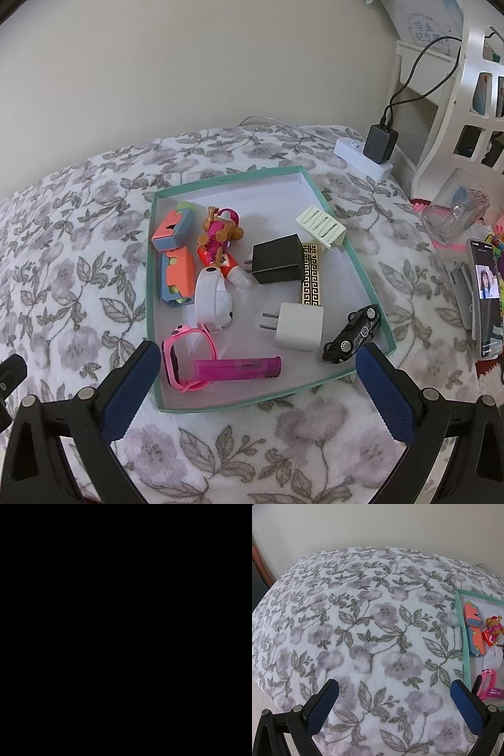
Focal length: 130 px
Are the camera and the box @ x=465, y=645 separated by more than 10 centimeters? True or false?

True.

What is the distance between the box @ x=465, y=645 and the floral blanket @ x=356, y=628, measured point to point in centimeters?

The box @ x=465, y=645 and the floral blanket @ x=356, y=628 sit about 23.4 centimeters from each other.

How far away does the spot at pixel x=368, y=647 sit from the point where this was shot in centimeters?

The depth of the spot at pixel x=368, y=647 is 26.5 centimeters.

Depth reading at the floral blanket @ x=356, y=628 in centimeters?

The range from the camera to the floral blanket @ x=356, y=628 is 29.3 centimeters.

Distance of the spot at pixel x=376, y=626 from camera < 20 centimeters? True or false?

False.

